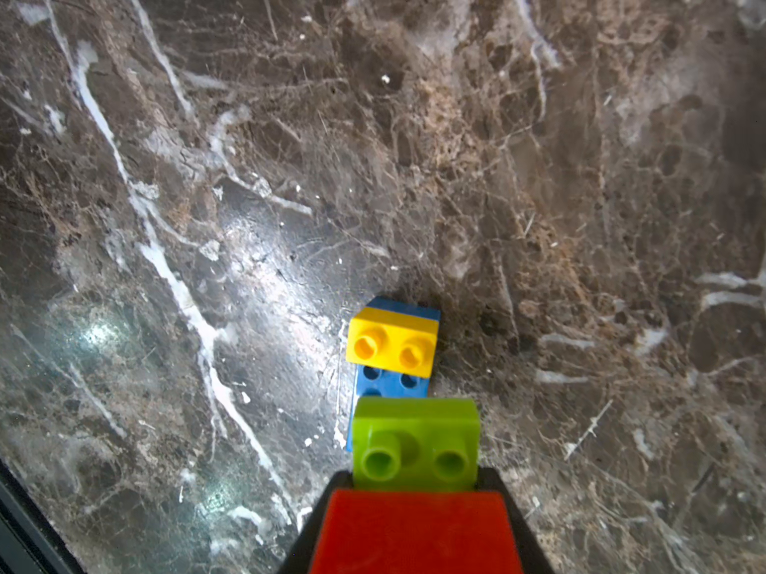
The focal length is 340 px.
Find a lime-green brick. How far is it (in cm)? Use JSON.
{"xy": [414, 438], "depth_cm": 8.2}
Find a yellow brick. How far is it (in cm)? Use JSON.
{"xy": [391, 340], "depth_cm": 12.0}
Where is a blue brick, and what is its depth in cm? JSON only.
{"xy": [378, 381], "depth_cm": 14.0}
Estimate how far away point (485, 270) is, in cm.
15.0
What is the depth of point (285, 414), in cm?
17.4
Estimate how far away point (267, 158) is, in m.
0.15
